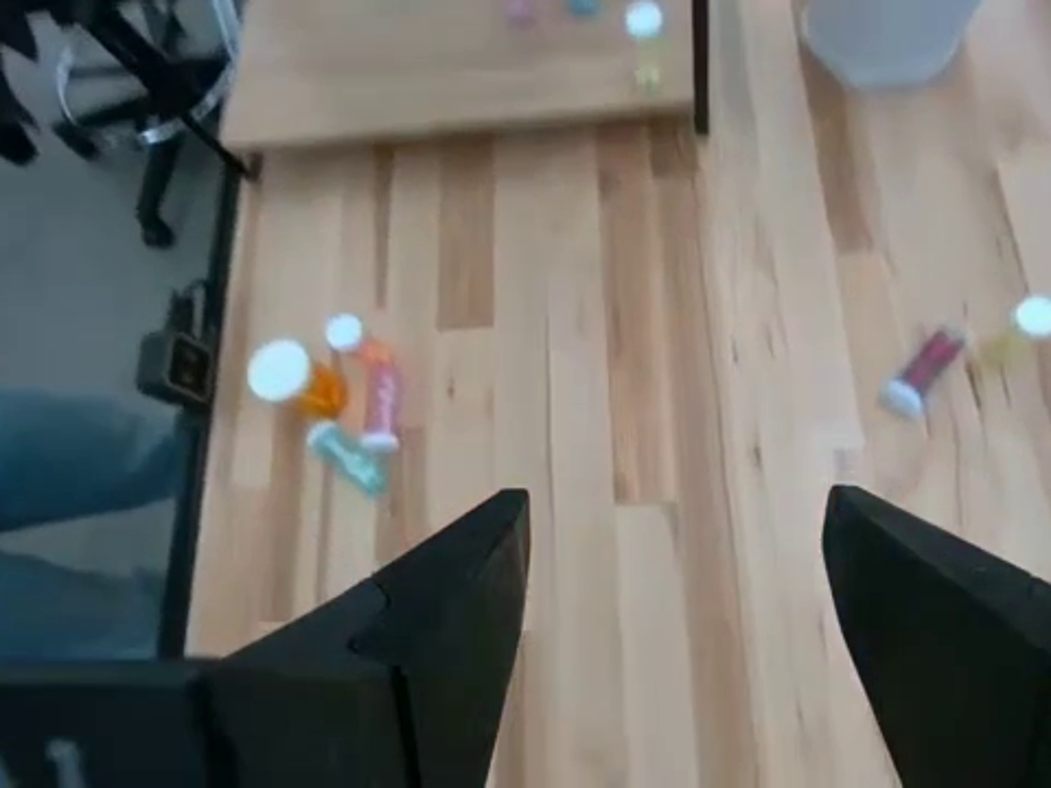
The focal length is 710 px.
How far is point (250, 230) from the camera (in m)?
0.609
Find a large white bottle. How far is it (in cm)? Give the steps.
Pixel: (883, 42)
Opposite edges: (809, 44), (957, 44)
Size in the image = 957 - 809 = 148 px
Actual size: about 11.1 cm
Distance = focal length * actual size / size in the image = 710 * 11.1 / 148 = 53.2 cm
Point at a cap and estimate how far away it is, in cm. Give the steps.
Pixel: (281, 362)
Opposite edges: (280, 340), (280, 401)
Size in the image = 401 - 340 = 61 px
Actual size: about 4.4 cm
Distance = focal length * actual size / size in the image = 710 * 4.4 / 61 = 51.2 cm
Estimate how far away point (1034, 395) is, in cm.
48.1
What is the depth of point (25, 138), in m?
1.532
